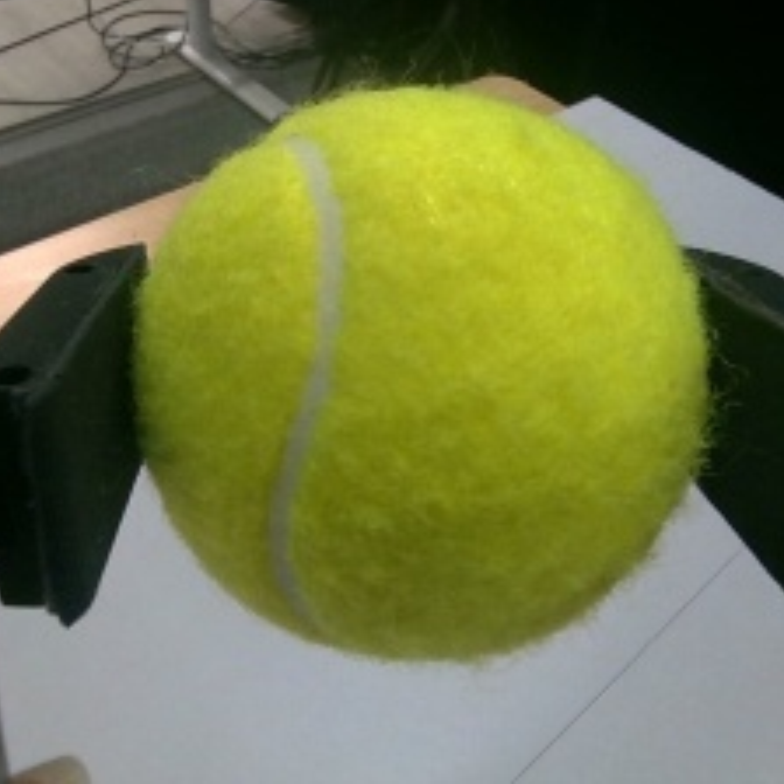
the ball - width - 0.068 meters
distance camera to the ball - 0.075 meters
